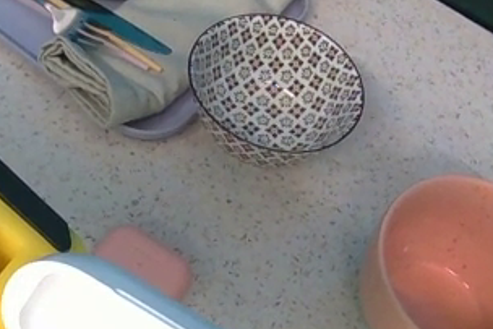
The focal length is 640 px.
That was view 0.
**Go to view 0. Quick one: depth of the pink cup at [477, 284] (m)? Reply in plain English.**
Somewhere near 0.403 m.

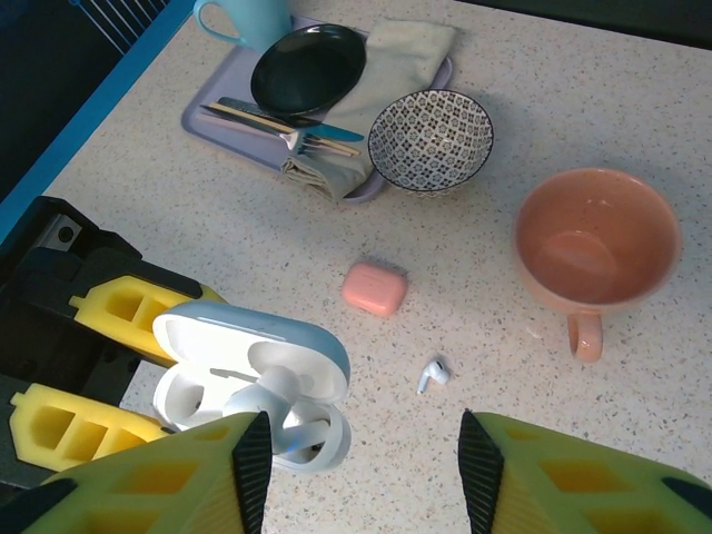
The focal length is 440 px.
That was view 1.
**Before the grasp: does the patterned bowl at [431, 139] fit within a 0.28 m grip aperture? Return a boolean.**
true

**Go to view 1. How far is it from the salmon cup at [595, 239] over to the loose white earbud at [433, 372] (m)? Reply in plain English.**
Around 0.189 m, point to point.

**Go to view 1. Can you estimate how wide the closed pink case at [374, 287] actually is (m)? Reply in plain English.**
Approximately 0.058 m.

